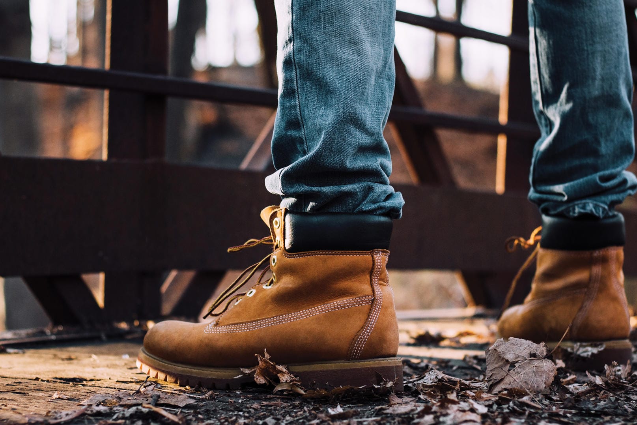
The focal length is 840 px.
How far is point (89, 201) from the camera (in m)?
1.41
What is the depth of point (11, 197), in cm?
134.3
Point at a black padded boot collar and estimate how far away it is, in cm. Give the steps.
Location: (335, 232)
Endpoints: (286, 232), (390, 232)
Size in the image = 390 - 286 = 104 px
True size ≈ 12.1 cm
Depth = focal length × true size / size in the image = 840 × 12.1 / 104 = 97.7 cm
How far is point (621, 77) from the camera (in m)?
1.20
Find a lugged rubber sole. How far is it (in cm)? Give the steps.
Location: (299, 371)
Endpoints: (138, 367), (402, 375)
Size in the image = √((402 - 138)² + (375 - 367)²) = 264 px
True size ≈ 30.7 cm
Depth = focal length × true size / size in the image = 840 × 30.7 / 264 = 97.7 cm
